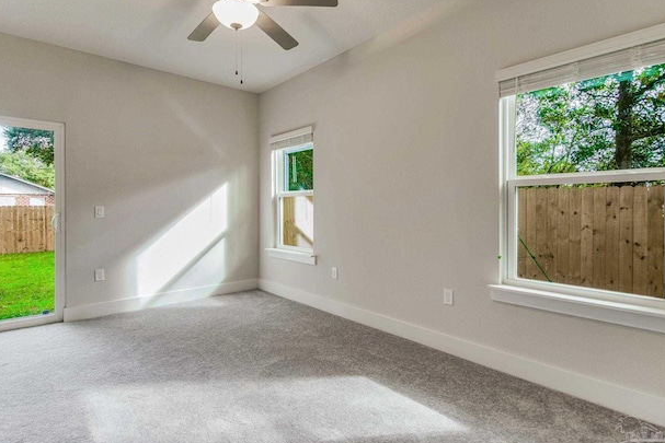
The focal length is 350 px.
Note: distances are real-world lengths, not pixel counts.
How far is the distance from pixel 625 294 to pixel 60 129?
472 centimetres

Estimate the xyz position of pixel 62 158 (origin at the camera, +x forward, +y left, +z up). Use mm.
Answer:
(3433, 2647, 625)

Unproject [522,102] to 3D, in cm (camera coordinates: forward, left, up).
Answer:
(244, -129, 82)

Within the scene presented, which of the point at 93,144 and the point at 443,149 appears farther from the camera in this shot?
the point at 93,144

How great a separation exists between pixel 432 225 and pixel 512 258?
0.63 meters

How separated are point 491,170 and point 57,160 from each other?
392 centimetres

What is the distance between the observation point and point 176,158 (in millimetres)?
4183

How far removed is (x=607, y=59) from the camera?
2007 millimetres

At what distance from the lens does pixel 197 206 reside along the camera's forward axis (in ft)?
14.3

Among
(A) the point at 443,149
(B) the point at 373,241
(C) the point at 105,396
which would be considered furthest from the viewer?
(B) the point at 373,241

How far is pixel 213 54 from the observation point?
3.58m

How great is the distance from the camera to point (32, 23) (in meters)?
2.93

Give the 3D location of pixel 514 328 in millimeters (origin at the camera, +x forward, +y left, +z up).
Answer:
(2407, -1220, -720)

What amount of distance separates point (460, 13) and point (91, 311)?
4333 mm

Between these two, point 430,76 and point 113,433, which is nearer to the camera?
point 113,433

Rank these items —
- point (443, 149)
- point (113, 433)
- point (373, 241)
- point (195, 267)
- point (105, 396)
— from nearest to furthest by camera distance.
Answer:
point (113, 433) → point (105, 396) → point (443, 149) → point (373, 241) → point (195, 267)

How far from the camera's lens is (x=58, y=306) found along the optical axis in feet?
11.3

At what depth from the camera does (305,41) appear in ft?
11.0

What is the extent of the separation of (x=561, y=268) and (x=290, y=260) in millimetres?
2854

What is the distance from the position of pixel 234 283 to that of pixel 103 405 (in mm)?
2717

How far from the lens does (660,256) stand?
194 cm

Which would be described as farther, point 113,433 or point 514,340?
point 514,340

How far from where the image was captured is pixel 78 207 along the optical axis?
3.52 m
